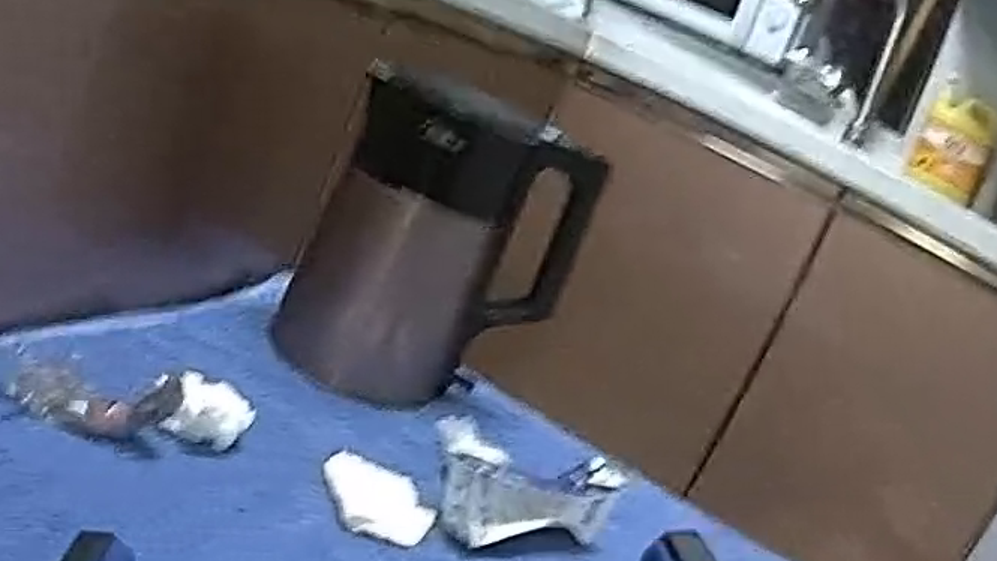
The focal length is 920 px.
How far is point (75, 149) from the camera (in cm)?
57.3
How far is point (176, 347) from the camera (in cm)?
66.6
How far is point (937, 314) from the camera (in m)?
1.16
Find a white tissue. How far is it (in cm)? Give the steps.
Position in the image: (381, 506)
Edge pixels: (325, 480), (430, 527)
Span in pixels = sqrt((430 - 325)**2 + (527 - 480)**2) = 115 px
Physical span ~ 7.4 cm
Distance = focal length * physical span / span in pixels = 920 * 7.4 / 115 = 59.2 cm
